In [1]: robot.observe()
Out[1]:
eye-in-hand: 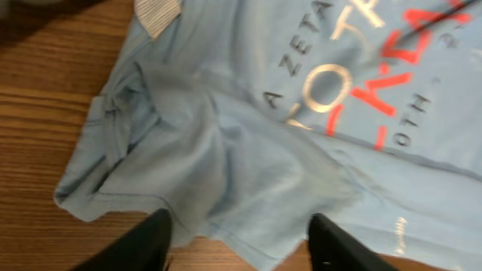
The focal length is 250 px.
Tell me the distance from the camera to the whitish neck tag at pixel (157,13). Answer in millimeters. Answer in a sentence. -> The whitish neck tag at pixel (157,13) is at a depth of 160 millimetres.
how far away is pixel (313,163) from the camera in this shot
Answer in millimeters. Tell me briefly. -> The scene depth at pixel (313,163) is 203 millimetres.
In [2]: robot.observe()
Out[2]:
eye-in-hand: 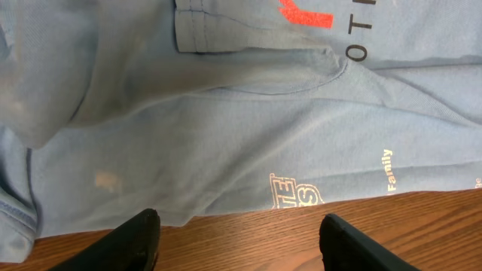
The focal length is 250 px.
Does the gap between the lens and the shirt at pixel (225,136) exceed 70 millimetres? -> Yep
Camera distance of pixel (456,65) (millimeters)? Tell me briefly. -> Pixel (456,65) sits 167 millimetres from the camera.
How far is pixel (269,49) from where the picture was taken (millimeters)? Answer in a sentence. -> The estimated depth of pixel (269,49) from the camera is 149 millimetres.
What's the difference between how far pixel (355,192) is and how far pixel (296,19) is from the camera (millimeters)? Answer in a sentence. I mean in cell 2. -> Pixel (355,192) is farther from the camera than pixel (296,19) by 38 millimetres.
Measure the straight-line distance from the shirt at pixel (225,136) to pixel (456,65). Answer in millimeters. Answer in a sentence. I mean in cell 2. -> The straight-line distance between the shirt at pixel (225,136) and pixel (456,65) is 166 millimetres.
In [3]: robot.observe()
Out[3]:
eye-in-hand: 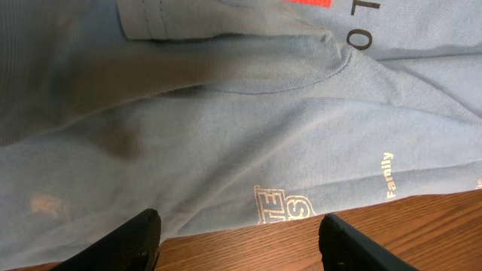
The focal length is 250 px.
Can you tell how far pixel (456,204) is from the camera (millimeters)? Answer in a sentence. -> From the viewpoint of this photo, pixel (456,204) is 199 millimetres away.
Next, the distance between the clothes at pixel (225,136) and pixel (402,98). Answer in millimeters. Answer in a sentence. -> The clothes at pixel (225,136) and pixel (402,98) sit about 104 millimetres from each other.
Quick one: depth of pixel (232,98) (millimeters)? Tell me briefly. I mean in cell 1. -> The distance from the camera to pixel (232,98) is 181 millimetres.
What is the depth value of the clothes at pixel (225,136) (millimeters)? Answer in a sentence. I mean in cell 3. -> In camera coordinates, the clothes at pixel (225,136) have a depth of 132 millimetres.
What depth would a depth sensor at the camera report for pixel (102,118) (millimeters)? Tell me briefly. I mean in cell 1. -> The image puts pixel (102,118) at a depth of 168 millimetres.
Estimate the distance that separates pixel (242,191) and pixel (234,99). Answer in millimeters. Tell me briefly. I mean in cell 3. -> distance from pixel (242,191) to pixel (234,99) is roughly 57 millimetres
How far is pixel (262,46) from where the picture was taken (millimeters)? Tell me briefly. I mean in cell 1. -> The camera is separated from pixel (262,46) by 178 millimetres.
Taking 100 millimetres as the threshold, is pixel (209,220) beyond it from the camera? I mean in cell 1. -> Yep
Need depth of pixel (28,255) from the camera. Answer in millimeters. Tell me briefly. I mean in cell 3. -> Pixel (28,255) is at a depth of 137 millimetres.
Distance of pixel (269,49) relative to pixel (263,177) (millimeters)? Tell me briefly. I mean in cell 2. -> The estimated distance from pixel (269,49) to pixel (263,177) is 87 millimetres.
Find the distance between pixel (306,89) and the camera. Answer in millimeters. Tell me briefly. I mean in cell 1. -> The distance from the camera to pixel (306,89) is 190 millimetres.
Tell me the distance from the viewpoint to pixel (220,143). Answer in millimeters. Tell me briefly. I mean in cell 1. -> Pixel (220,143) sits 186 millimetres from the camera.
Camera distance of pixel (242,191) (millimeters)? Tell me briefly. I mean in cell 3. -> The camera sees pixel (242,191) at a depth of 148 millimetres.
